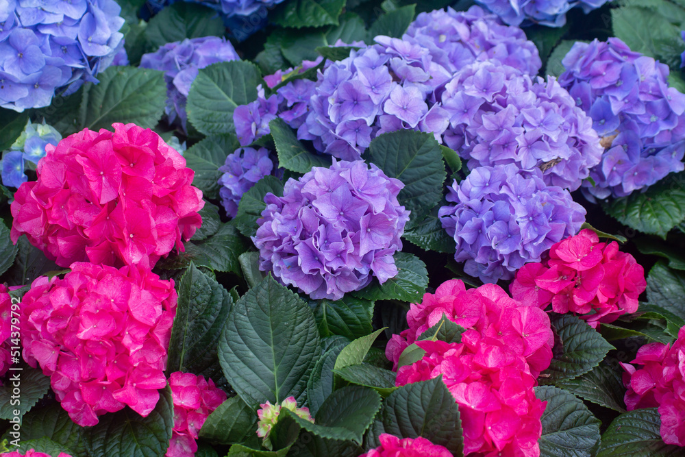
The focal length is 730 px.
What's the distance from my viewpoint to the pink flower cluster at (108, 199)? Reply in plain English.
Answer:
Close to 636 mm.
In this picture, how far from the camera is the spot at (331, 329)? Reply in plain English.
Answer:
738 mm or so.
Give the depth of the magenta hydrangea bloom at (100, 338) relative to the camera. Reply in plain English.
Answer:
Approximately 594 mm.
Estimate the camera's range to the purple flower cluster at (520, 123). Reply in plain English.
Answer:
784 mm.
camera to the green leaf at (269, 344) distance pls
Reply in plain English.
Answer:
The green leaf at (269, 344) sits about 658 mm away.
